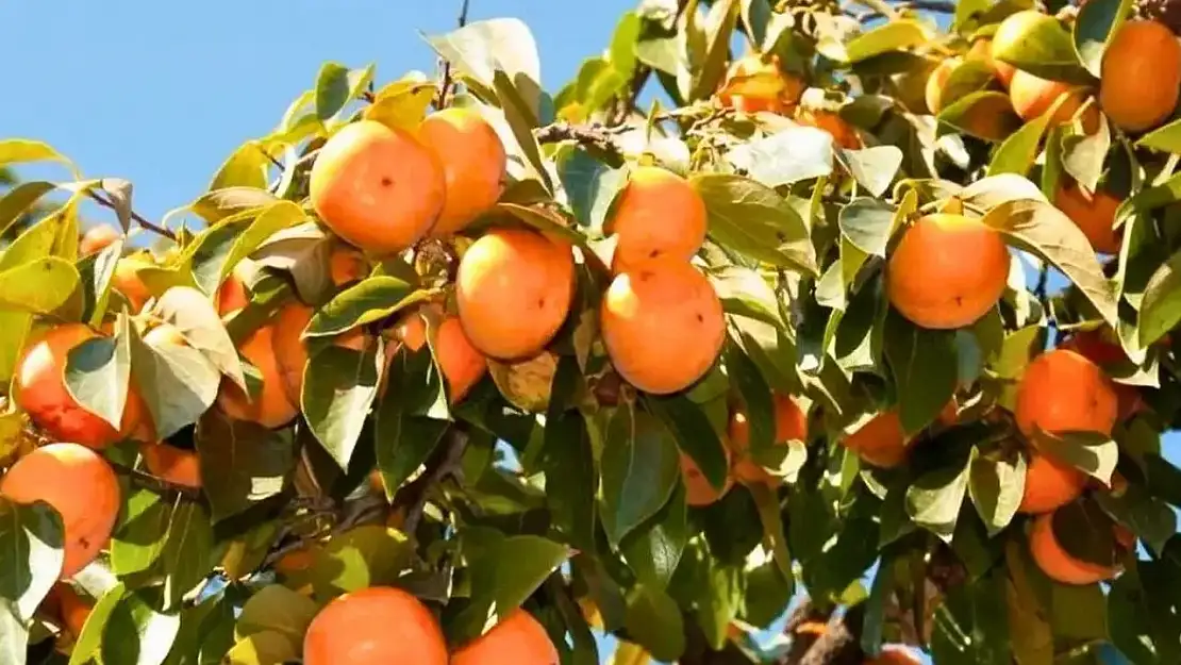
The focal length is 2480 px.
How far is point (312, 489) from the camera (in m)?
1.497
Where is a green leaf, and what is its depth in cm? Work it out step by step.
Position in the image: (570, 478)
Endpoints: (559, 366), (580, 548)
Size in pixels = √((580 − 559)² + (548 − 366)²) = 183 px
True size ≈ 10.8 cm
Distance = focal length × true size / size in pixels = 2480 × 10.8 / 183 = 146.4 cm
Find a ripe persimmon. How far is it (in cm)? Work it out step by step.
Position in the image: (377, 186)
Endpoints: (320, 152), (433, 221)
Size in pixels = √((433 − 320)² + (221 − 152)²) = 132 px
True size ≈ 7.2 cm
Distance = focal length × true size / size in pixels = 2480 × 7.2 / 132 = 135.3 cm
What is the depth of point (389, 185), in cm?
132.7
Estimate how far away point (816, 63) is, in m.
1.957
